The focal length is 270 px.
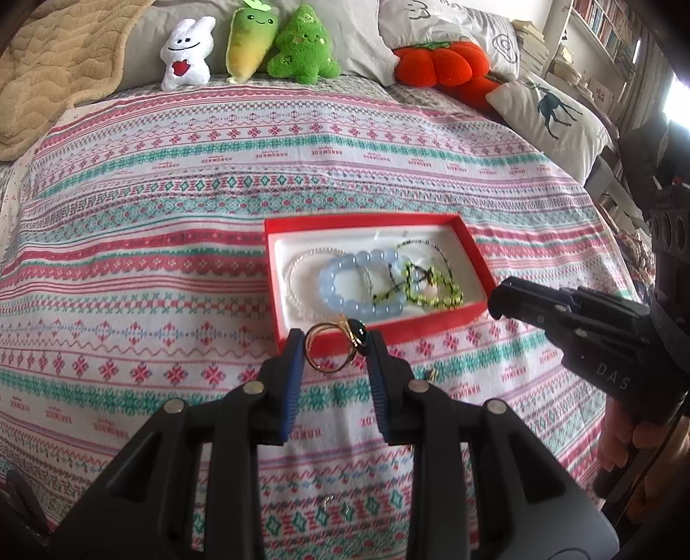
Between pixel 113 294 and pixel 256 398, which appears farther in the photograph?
pixel 113 294

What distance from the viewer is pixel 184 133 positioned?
289 millimetres

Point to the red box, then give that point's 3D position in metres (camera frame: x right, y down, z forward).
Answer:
(272, 276), at (-0.039, 0.003, 0.165)

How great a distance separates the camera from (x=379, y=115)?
0.374 m

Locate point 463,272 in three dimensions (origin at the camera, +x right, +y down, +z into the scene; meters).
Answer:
(0.115, 0.000, 0.215)

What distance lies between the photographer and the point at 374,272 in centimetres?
20.3

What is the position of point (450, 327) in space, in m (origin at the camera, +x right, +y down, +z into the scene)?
(0.103, 0.049, 0.217)

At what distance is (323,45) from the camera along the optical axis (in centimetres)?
41.3

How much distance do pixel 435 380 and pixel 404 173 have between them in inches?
10.58

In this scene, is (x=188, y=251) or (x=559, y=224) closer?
(x=188, y=251)

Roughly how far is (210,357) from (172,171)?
22.2 cm

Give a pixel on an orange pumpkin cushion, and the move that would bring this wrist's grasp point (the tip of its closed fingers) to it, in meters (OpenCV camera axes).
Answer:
(440, 65), offset (0.301, -0.620, 0.404)

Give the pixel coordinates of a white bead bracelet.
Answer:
(298,280)

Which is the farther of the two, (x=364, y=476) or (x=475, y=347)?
(x=475, y=347)

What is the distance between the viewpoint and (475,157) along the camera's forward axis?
15.38 inches

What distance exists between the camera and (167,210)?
21.5 centimetres

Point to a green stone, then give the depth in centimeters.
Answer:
[359,336], 11.5 centimeters

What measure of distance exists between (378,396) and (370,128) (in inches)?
14.99

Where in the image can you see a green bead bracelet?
(431,289)

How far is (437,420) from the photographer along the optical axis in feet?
0.203

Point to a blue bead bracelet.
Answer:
(358, 284)

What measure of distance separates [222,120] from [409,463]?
0.443m

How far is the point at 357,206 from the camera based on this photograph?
0.266 m
